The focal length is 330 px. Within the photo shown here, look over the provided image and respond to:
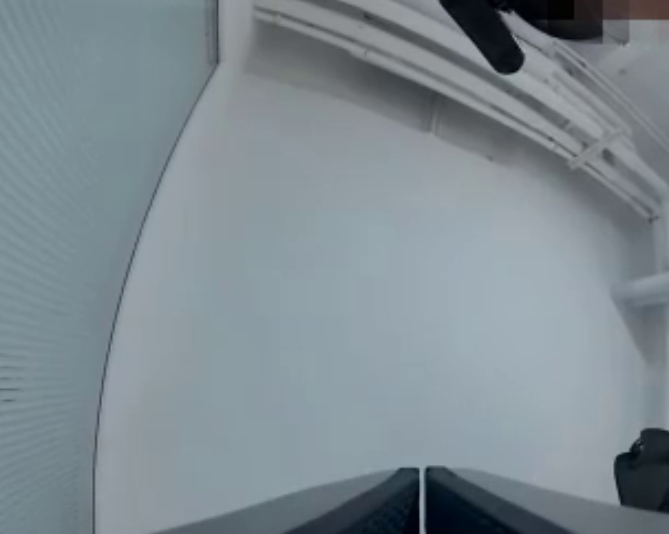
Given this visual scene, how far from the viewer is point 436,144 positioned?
183.9 centimetres

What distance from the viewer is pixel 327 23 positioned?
4.718 feet

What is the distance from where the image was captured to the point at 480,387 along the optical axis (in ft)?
4.70

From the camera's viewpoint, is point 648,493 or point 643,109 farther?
point 643,109

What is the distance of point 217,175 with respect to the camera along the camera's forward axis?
149.5cm

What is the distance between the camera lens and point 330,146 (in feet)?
5.50

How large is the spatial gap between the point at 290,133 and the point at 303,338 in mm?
993

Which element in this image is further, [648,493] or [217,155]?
[217,155]

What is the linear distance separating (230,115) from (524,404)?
2.09 m

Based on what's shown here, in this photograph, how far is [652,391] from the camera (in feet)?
5.36

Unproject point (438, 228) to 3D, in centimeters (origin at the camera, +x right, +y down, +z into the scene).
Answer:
(52.4, -20.9, 166.1)

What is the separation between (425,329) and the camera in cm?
147.4

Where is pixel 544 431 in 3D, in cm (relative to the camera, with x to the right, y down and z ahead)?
(110.7, 89.1, 141.6)

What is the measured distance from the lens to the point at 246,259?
55.37 inches

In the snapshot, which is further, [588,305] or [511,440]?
[588,305]

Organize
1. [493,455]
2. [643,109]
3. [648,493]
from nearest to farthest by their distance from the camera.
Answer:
[648,493], [493,455], [643,109]

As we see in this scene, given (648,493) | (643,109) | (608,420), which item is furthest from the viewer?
(643,109)

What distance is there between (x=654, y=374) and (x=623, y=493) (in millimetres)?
1528

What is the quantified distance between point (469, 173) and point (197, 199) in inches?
56.24

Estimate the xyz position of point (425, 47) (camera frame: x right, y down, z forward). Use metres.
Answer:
(0.390, -1.107, 1.494)

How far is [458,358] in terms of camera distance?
1.46 m

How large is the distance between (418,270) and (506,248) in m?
0.61

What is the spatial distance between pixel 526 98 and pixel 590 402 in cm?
189.2
